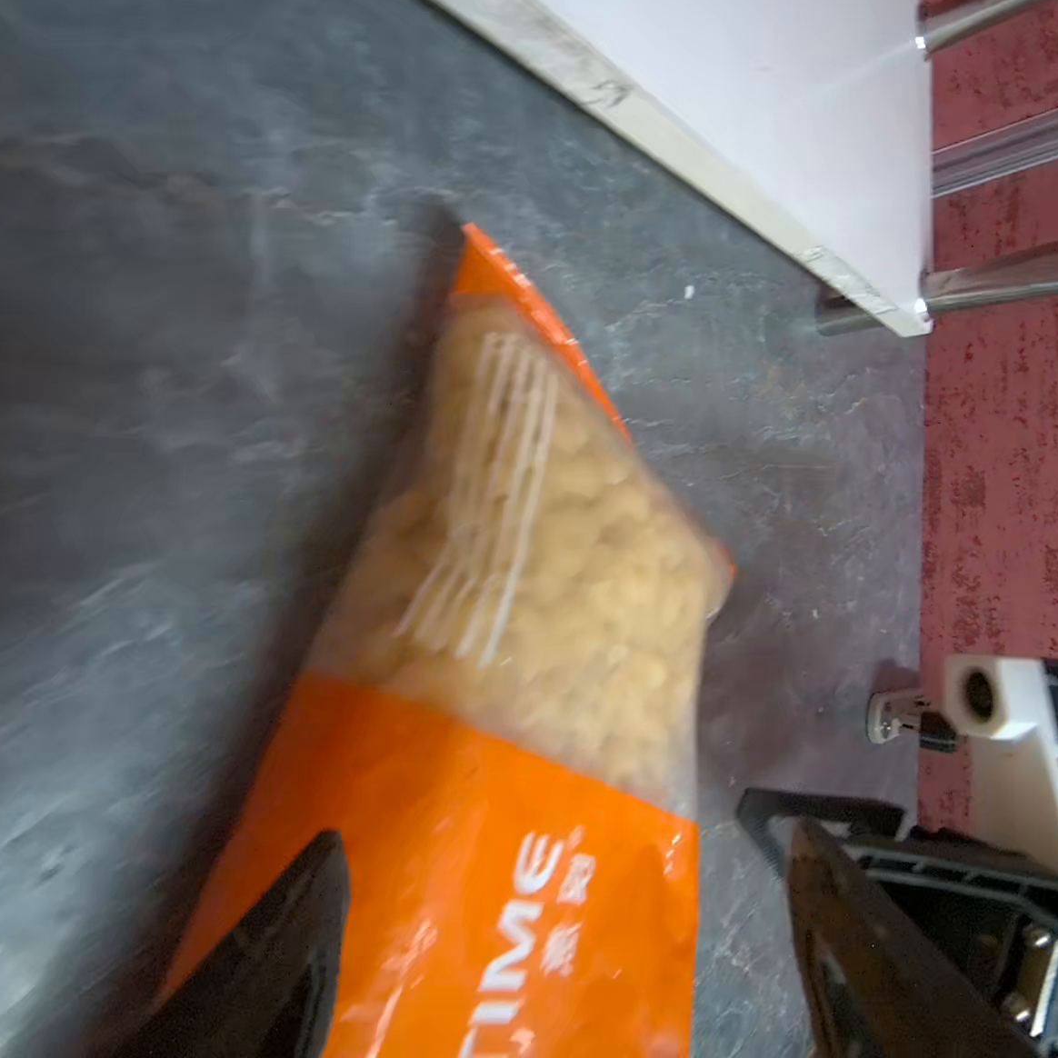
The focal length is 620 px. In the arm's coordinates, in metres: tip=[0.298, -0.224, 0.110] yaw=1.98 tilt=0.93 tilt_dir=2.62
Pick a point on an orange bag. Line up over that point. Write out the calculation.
Orange bag: pixel (486, 737)
Spot straight below the gripper: (370, 768)
Offset right in the picture ~ 0.024 m
Offset up in the picture ~ 0.003 m
Picture right, in the arm's axes = (cos(yaw), sin(yaw)) = (cos(1.98), sin(1.98)) = (-0.398, 0.917)
Picture up, in the arm's axes = (-sin(yaw), cos(yaw)) = (-0.917, -0.398)
Move = offset right * picture right + offset up * picture up = 0.024 * (-0.398, 0.917) + 0.003 * (-0.917, -0.398) = (-0.012, 0.021) m
Target = tip + move = (0.298, -0.224) + (-0.012, 0.021) = (0.286, -0.203) m
Distance to move = sqrt((-0.012)**2 + 0.021**2) = 0.024 m
Lined up before the move (within 0.02 m)? 0.024 >= 0.02, so no
